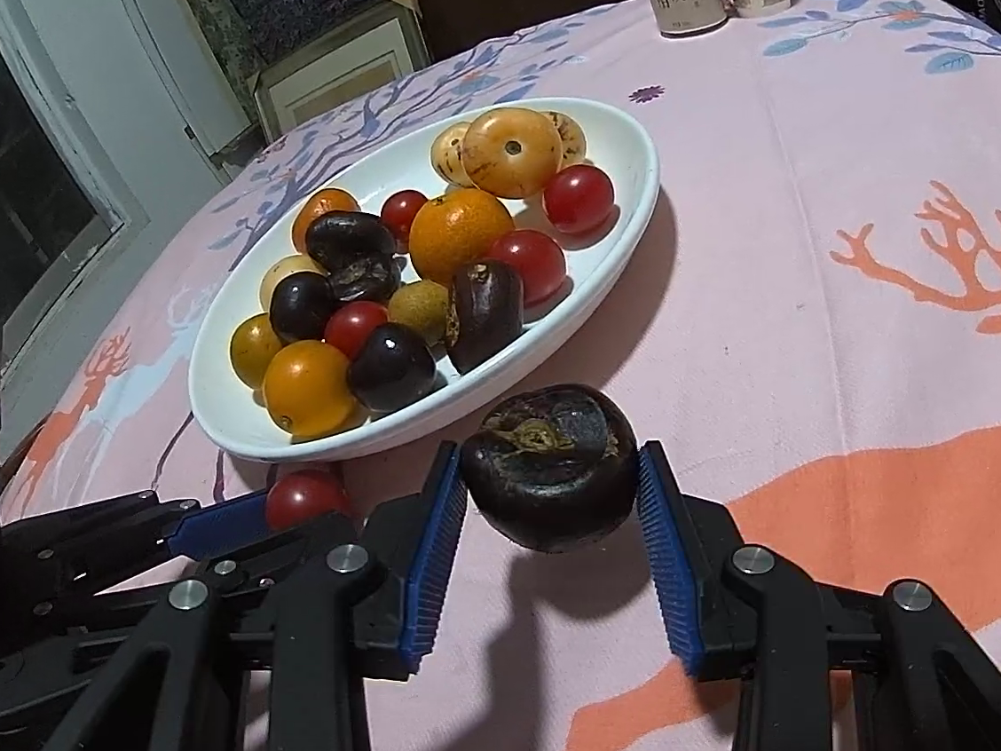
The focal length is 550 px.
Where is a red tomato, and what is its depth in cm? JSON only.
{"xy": [581, 192], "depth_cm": 22.5}
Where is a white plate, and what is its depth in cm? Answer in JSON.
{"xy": [221, 404], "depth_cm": 22.1}
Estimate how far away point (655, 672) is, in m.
0.111
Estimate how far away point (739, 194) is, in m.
0.235
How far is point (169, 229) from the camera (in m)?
1.278
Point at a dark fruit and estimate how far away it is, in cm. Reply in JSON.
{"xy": [551, 460], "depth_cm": 11.2}
